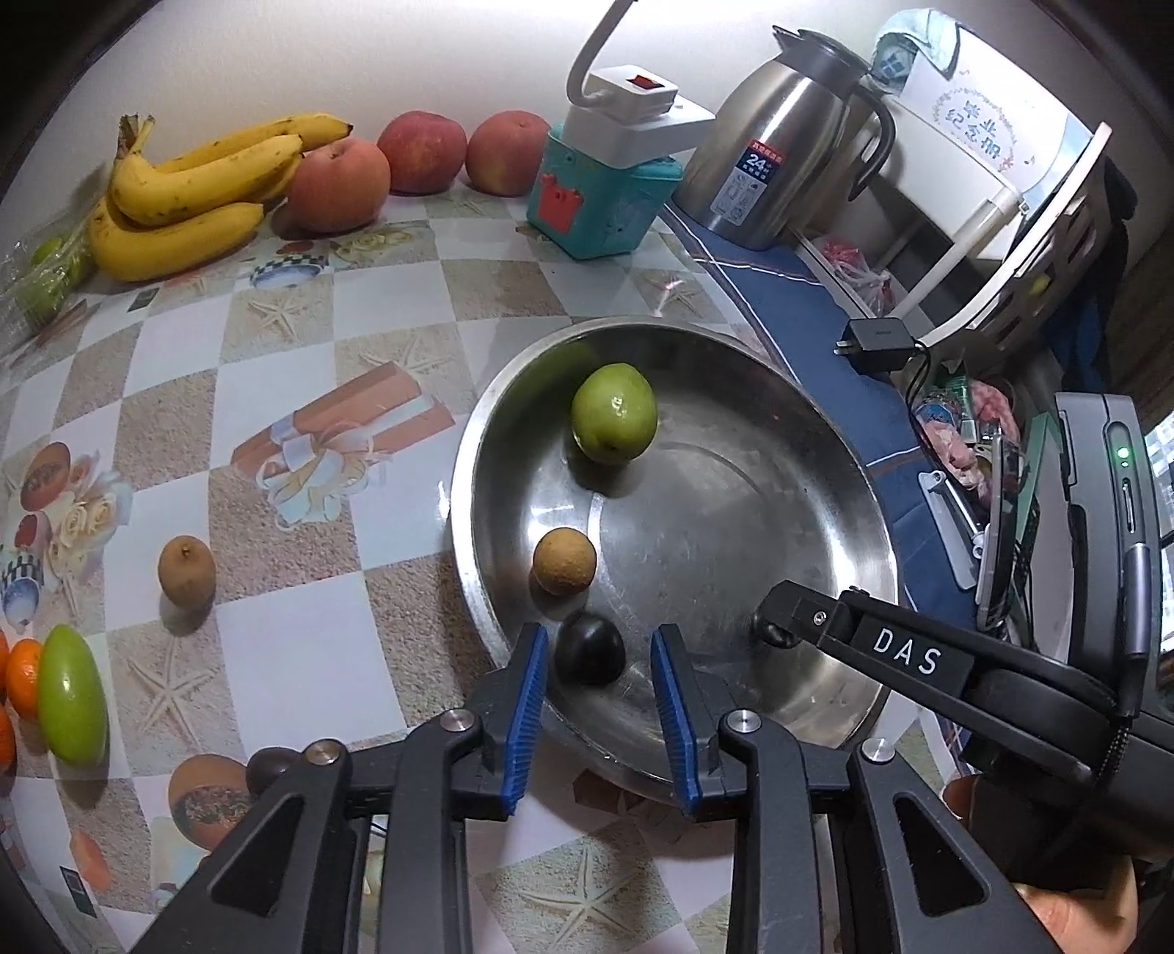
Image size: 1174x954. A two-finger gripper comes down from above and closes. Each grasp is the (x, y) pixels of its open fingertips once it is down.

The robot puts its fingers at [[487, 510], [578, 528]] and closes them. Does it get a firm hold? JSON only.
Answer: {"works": false, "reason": "slips"}

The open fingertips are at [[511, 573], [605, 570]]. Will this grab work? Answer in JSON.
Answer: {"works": true}

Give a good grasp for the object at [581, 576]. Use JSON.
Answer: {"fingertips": [[556, 616], [558, 522]]}

